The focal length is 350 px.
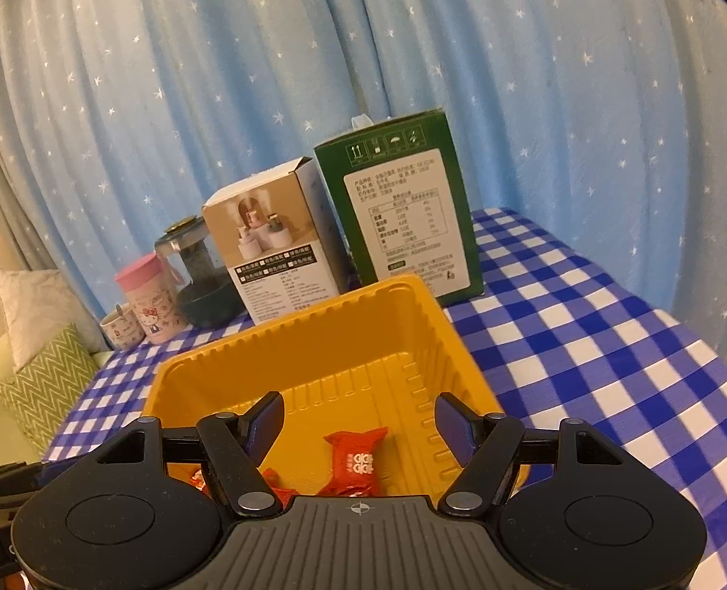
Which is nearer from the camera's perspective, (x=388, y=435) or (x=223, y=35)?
(x=388, y=435)

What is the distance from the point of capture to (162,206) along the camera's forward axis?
2.526 ft

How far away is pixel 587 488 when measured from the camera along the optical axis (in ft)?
0.17

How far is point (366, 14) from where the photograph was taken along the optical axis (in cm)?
49.1

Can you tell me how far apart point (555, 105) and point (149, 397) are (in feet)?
2.42

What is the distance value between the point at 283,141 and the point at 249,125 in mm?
84

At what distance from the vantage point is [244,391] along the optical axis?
32.7 centimetres

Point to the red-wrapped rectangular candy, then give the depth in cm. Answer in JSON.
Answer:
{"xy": [356, 460], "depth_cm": 21.8}

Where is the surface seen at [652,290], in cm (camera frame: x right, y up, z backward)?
(70.4, 2.3, -65.1)

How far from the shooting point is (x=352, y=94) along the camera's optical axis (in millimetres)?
543

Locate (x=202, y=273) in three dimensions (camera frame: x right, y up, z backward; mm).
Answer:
(-245, 35, -501)

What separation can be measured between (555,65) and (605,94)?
4.27 inches

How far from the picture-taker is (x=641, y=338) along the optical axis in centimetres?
24.3

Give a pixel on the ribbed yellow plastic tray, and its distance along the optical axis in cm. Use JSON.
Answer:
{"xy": [313, 347], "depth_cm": 31.9}

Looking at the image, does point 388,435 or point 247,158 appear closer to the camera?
point 388,435

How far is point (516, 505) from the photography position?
0.05m

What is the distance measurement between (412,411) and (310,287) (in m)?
0.23

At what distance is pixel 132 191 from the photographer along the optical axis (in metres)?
0.77

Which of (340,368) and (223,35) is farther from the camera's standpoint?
(223,35)
